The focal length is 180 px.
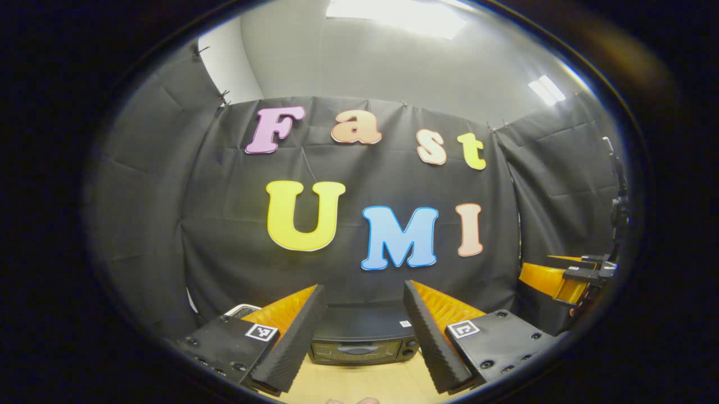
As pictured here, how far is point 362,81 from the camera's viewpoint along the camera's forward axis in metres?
1.654

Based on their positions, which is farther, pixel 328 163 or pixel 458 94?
pixel 458 94

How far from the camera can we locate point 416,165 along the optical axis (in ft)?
2.822

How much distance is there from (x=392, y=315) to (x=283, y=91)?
2.785 m

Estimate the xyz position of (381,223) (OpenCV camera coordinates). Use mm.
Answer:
(96, 81, 788)

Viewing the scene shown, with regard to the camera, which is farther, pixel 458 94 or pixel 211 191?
pixel 458 94

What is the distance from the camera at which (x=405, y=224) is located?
80.8 cm

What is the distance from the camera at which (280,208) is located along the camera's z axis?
0.745 metres

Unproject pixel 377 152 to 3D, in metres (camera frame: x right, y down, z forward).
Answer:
(0.091, -0.311, 0.850)

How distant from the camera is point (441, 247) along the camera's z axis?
31.50 inches

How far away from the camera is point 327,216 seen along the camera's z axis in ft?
2.505

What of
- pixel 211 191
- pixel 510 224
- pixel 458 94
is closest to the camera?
pixel 211 191

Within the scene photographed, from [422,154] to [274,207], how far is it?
0.790 meters

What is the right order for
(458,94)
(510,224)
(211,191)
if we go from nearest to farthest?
(211,191)
(510,224)
(458,94)

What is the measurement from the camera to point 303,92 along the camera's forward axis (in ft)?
5.969

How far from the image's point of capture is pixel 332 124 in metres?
0.854

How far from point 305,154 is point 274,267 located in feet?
2.034

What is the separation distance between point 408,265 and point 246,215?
80.0 centimetres

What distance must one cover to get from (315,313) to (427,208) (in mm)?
805

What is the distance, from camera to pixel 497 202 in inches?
33.33

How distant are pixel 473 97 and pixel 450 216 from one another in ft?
6.844

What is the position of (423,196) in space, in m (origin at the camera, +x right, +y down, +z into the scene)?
(0.311, -0.064, 0.837)

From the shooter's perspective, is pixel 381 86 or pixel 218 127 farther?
pixel 381 86
